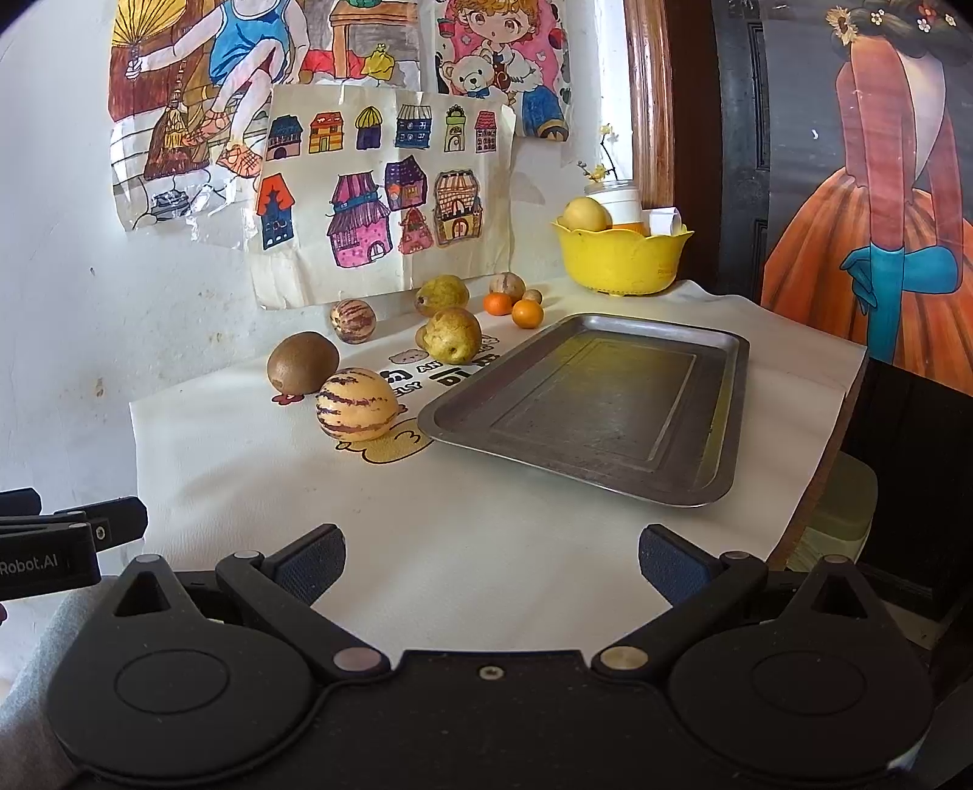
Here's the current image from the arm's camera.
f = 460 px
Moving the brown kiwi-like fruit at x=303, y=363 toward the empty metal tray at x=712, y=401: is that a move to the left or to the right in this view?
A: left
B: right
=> B
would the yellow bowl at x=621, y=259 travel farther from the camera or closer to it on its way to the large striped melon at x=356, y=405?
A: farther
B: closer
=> B
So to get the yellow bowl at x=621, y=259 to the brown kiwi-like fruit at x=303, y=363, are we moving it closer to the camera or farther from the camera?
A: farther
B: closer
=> B
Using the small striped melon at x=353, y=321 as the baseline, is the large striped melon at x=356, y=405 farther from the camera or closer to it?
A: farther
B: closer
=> B
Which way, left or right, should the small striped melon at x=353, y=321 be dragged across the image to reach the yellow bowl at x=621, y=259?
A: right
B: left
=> A
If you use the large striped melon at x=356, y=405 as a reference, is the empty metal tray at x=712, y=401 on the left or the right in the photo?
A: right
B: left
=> A
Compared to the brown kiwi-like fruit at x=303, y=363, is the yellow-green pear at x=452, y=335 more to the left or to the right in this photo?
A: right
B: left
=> A
